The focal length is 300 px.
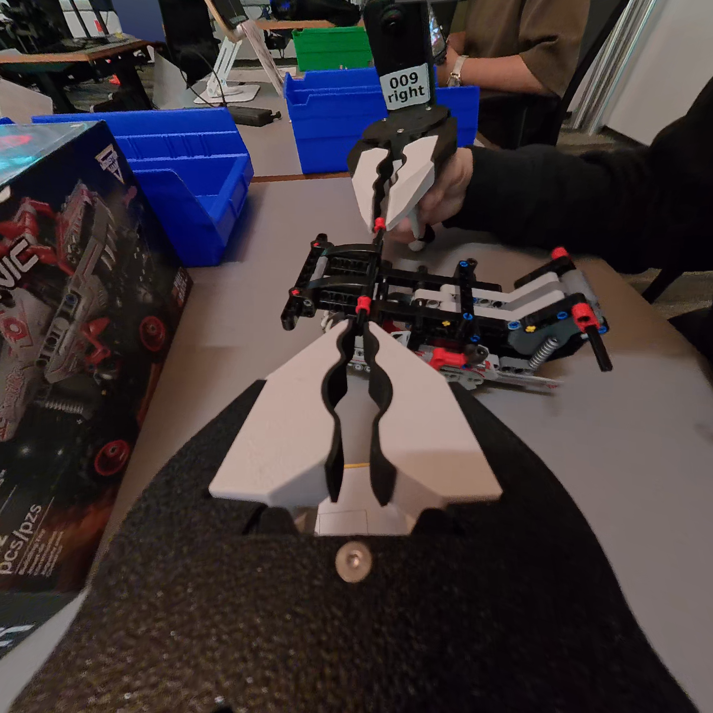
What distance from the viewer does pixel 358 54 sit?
114.7cm

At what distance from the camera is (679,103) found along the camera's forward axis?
83.70 inches

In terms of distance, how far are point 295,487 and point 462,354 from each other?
14.1 centimetres

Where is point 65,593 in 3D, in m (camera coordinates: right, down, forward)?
(-0.142, 0.116, 0.146)

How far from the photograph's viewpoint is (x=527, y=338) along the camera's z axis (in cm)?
17.5

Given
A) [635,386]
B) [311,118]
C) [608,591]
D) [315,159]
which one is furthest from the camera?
[315,159]

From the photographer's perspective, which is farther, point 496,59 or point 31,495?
point 496,59

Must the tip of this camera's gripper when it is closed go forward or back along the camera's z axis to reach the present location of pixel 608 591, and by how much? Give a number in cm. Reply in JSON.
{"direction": "back", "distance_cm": 10.3}

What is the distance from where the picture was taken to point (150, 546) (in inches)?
2.19

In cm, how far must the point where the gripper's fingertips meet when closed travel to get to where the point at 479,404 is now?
7.9

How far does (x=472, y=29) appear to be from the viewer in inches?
33.34

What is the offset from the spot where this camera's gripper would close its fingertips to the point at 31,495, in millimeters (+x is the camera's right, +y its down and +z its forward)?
(-145, 77, -19)

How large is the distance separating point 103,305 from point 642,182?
0.46m

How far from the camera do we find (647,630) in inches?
5.52

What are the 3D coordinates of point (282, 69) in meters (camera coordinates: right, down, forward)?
(-0.294, -1.140, 1.188)

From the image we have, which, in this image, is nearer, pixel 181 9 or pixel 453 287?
pixel 453 287

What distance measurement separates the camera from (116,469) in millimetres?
185

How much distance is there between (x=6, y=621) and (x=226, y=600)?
17.4 centimetres

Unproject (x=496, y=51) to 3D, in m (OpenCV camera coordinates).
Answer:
(0.359, -0.782, 0.766)

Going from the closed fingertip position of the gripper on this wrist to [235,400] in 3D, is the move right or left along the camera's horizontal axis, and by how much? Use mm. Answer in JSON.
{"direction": "left", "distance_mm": 36}

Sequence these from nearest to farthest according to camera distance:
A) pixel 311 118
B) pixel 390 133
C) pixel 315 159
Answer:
pixel 390 133 → pixel 311 118 → pixel 315 159

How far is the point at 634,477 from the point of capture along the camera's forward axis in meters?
0.18

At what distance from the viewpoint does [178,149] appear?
0.41m

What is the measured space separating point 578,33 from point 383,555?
3.533 ft

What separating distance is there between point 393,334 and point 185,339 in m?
0.20

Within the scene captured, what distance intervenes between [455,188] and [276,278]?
7.94 inches
